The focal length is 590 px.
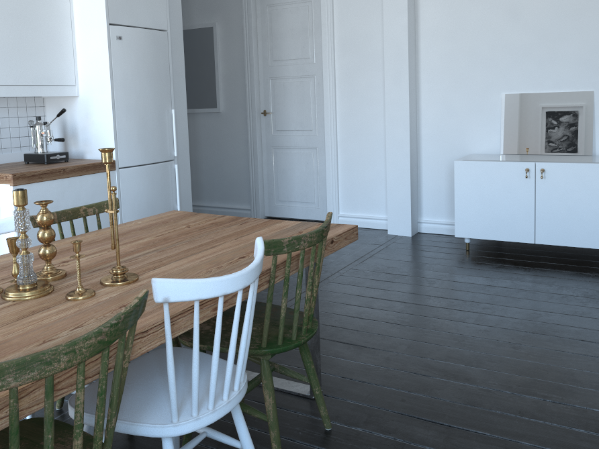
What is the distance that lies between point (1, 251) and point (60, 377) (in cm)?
270

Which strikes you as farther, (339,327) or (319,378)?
(339,327)

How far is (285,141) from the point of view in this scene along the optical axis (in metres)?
6.06

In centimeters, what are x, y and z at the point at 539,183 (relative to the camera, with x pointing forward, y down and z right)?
(433, -30, 177)

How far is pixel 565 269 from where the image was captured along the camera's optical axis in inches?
165

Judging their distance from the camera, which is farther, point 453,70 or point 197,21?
point 197,21

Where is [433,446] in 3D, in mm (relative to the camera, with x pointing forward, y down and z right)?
(2210, 788, 479)

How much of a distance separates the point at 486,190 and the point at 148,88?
2663 millimetres

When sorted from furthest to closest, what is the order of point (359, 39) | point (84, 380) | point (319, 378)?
point (359, 39) → point (319, 378) → point (84, 380)

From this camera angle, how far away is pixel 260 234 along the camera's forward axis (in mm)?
2402

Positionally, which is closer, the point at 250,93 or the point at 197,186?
the point at 250,93

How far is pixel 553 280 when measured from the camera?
3964 millimetres

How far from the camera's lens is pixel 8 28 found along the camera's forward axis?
3.63 m

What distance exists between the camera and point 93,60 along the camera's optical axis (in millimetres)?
4021

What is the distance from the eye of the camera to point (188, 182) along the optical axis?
4876mm

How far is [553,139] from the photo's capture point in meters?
4.70

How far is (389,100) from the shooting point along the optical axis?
5.14m

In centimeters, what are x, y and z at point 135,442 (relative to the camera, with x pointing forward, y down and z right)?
(231, 80, -61)

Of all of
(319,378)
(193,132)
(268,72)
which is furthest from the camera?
(193,132)

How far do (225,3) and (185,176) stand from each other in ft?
7.45

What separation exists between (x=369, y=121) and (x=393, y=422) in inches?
141

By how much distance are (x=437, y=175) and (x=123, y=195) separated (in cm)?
272

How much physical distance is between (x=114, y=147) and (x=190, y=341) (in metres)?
2.38
